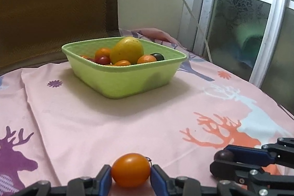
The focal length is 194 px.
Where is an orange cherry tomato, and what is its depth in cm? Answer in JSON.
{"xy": [130, 170], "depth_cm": 13.7}
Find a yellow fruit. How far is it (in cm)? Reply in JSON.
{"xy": [126, 49], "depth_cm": 30.3}
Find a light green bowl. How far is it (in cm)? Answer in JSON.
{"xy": [129, 79], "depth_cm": 24.3}
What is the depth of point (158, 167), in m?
0.14
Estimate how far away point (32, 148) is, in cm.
17.7
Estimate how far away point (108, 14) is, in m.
0.45
